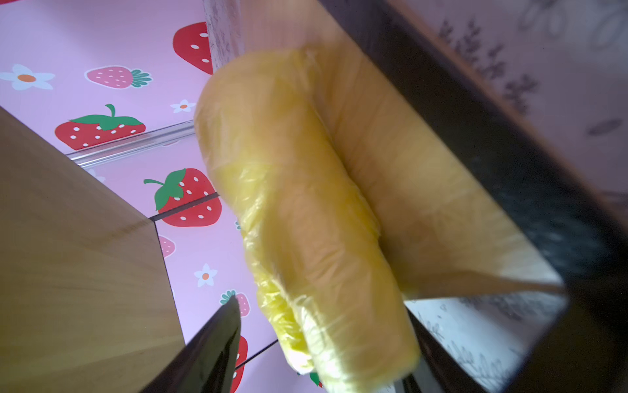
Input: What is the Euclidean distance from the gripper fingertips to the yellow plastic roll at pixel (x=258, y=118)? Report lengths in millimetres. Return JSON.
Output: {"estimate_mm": 80}
